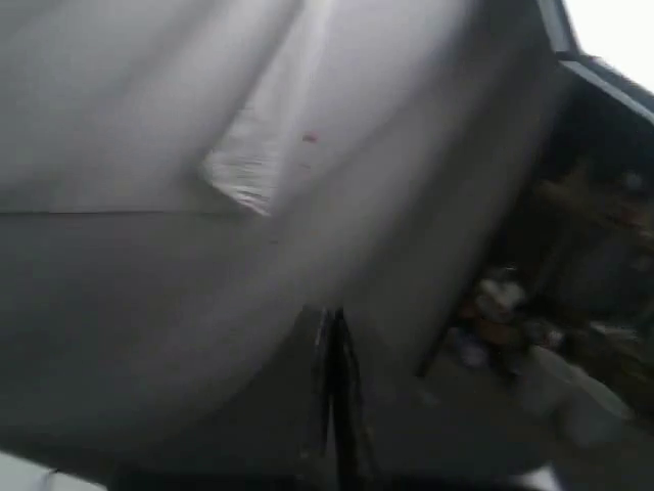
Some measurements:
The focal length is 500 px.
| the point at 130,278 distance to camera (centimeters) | 114 |
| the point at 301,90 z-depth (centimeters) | 97 |
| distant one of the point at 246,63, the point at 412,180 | point at 412,180 |
